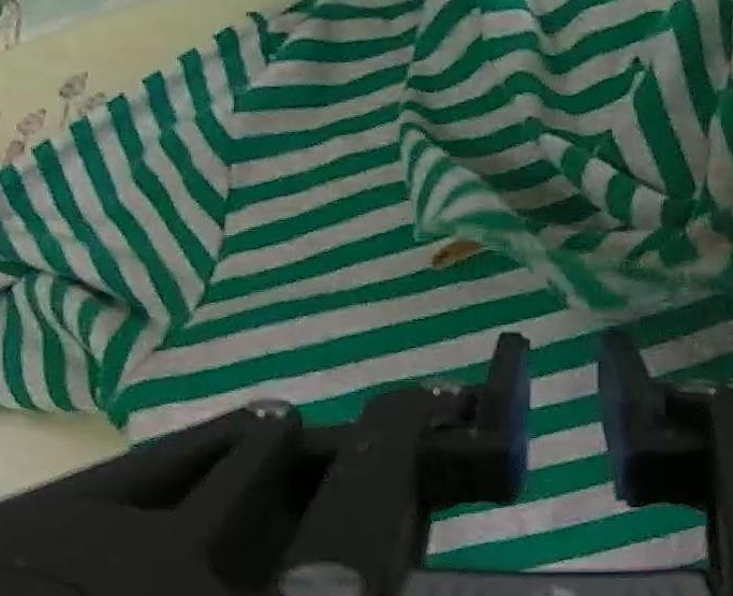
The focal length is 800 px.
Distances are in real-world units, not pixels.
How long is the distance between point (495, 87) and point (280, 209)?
0.305 ft

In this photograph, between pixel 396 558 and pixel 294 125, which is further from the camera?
pixel 294 125

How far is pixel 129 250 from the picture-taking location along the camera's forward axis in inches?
12.36

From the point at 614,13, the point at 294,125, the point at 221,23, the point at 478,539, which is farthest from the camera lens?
the point at 221,23

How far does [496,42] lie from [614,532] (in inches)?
6.83

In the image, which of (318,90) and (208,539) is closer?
(208,539)

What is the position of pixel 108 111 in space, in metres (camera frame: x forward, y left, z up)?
(0.328, 0.114, 0.075)

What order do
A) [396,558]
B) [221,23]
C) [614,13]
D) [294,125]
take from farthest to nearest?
[221,23], [294,125], [614,13], [396,558]

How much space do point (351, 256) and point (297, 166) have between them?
0.158ft

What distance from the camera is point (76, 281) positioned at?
316 mm

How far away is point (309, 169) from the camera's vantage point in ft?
1.004

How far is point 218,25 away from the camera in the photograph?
0.371 m

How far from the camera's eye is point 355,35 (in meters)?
0.324

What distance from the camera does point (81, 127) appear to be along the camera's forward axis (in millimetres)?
325

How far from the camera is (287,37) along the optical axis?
334 mm

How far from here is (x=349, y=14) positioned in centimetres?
32.8

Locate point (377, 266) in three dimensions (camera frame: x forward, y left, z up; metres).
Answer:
(0.277, -0.004, 0.011)

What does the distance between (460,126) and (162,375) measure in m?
0.138

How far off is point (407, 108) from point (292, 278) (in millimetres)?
77

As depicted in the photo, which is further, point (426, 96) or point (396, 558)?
point (426, 96)

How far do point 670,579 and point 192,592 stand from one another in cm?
4.1

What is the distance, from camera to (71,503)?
0.080 metres

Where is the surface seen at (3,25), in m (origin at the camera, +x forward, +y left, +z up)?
(0.445, 0.235, 0.154)
